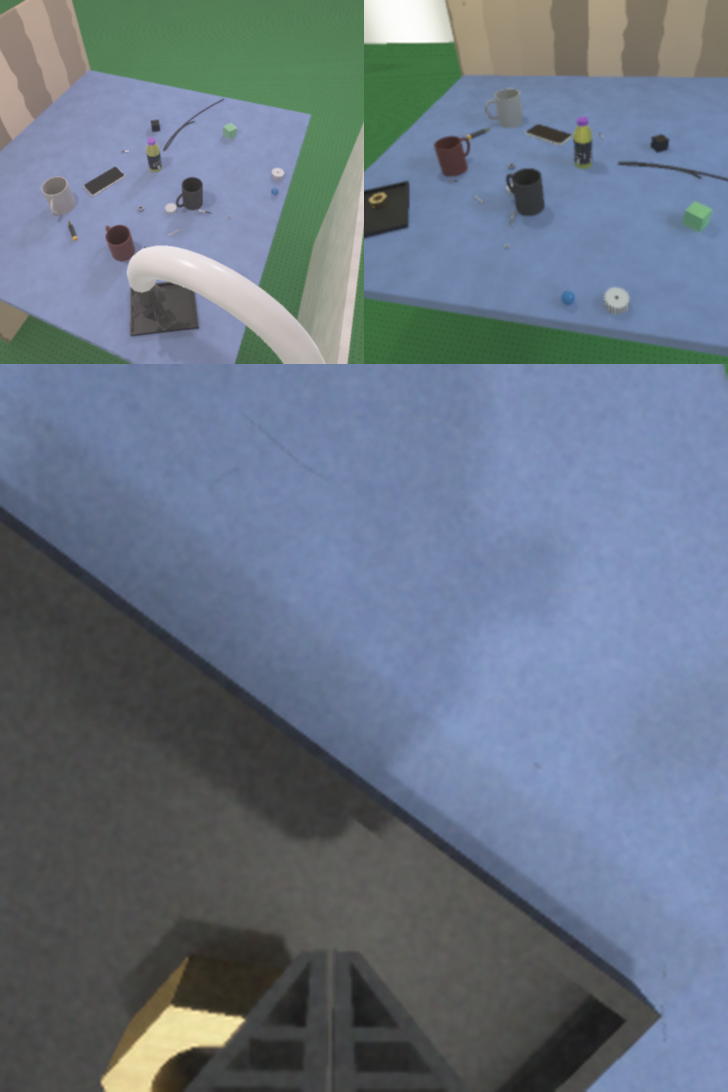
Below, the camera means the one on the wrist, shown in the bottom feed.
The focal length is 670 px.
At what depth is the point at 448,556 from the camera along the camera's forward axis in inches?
5.28

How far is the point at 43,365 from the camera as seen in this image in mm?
124

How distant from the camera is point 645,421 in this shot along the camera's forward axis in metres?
0.13

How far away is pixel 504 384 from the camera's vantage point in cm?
13.0

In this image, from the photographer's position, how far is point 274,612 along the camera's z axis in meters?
0.13

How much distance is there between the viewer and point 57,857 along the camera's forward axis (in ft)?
0.45
